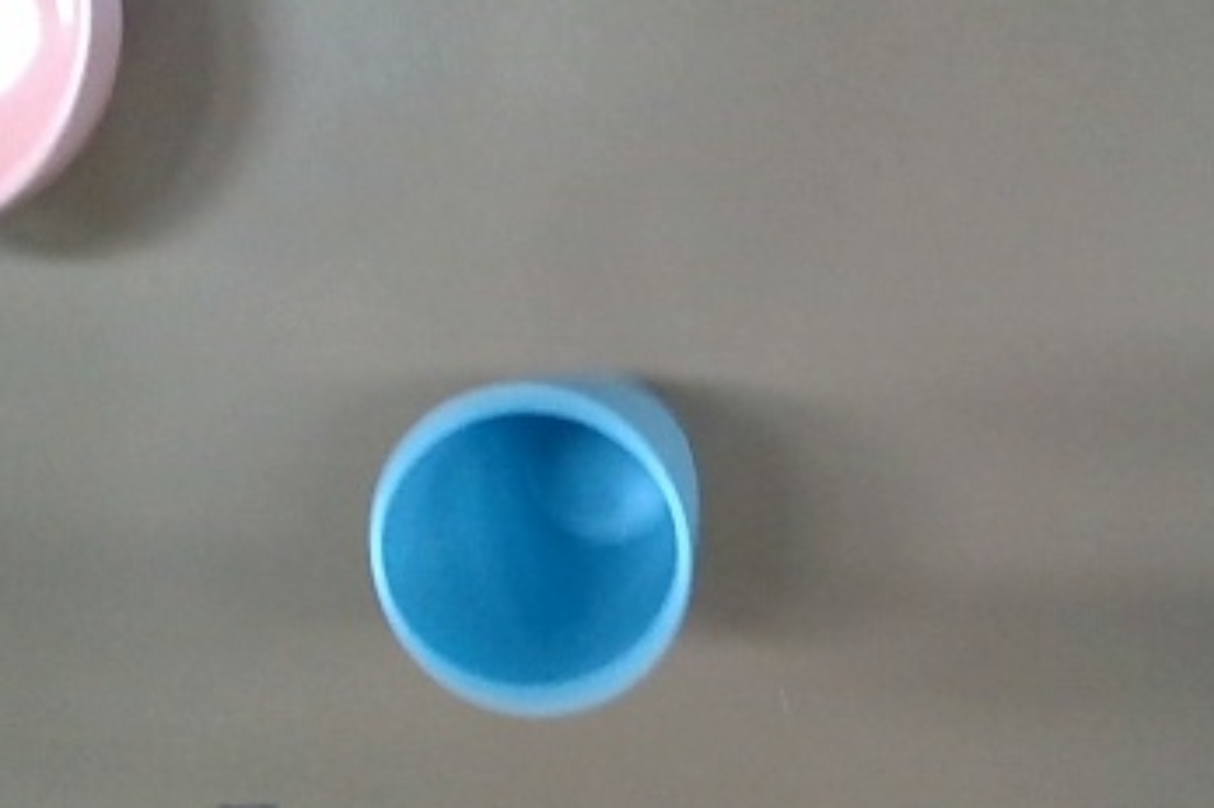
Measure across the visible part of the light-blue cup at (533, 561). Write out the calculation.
Actual size ~ 8.3 cm
Edges: (533, 383), (533, 715)
Size in the image = 715 - 383 = 332 px
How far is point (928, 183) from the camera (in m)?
0.412
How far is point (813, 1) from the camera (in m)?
0.406
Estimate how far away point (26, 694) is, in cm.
44.9
